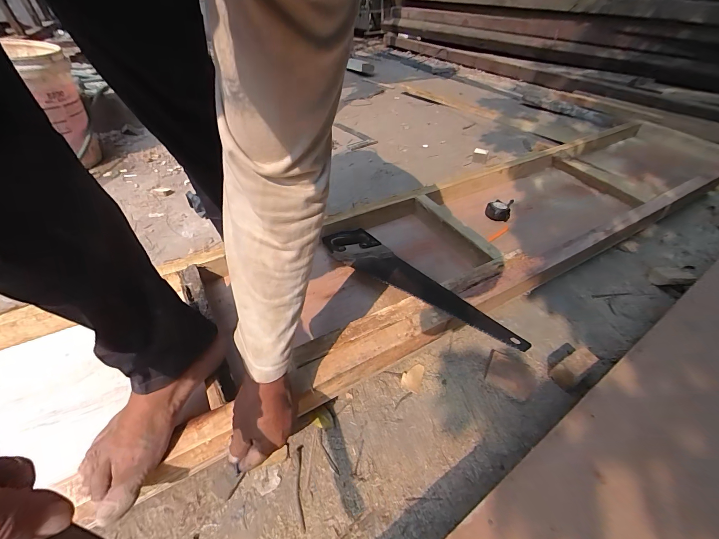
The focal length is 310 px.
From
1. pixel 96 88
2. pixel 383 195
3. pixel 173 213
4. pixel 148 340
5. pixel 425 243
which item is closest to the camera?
pixel 148 340

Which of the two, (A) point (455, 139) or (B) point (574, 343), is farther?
(A) point (455, 139)

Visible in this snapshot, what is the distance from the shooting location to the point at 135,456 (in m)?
0.36

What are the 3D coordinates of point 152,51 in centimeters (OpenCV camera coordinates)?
(-29.2, -30.8, 43.8)

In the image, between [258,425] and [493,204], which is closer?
[258,425]

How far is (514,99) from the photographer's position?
177.3 centimetres

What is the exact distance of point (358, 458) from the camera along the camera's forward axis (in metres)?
0.48

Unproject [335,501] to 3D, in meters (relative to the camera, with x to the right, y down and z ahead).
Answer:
(-0.033, 0.327, 0.438)

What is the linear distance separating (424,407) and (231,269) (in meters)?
0.41

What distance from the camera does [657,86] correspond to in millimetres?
1738

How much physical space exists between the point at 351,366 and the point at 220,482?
0.25 metres

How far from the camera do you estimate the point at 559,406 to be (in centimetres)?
53.7

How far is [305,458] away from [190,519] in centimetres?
16.4

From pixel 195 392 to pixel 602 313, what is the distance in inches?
33.54

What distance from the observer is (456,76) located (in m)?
2.26

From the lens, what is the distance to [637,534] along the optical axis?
335 mm

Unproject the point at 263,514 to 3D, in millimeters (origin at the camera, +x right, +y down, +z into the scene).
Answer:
(-133, 338, 428)

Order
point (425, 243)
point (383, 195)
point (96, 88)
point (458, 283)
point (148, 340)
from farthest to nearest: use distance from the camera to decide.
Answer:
point (96, 88), point (383, 195), point (425, 243), point (458, 283), point (148, 340)

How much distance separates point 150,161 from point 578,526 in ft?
5.19

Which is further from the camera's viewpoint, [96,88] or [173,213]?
[96,88]

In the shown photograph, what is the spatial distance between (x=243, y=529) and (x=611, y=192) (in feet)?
4.01

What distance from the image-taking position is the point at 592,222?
74.6 cm

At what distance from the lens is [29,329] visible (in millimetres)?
554
